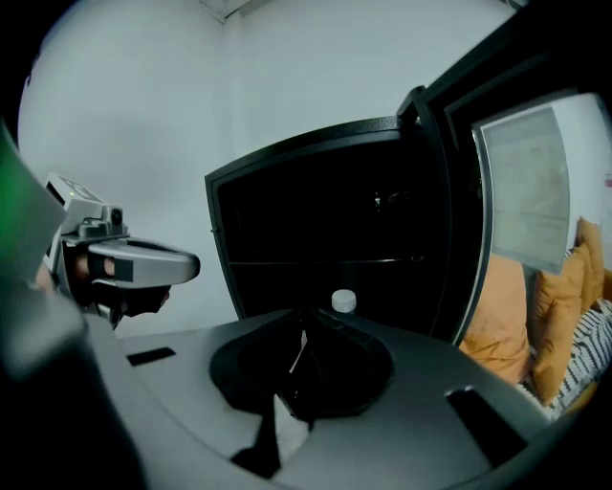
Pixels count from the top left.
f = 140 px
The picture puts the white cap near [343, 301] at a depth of 22 cm.
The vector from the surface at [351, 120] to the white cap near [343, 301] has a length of 57 cm.
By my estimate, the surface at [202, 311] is 50 cm from the camera.
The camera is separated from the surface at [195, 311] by 47 cm.
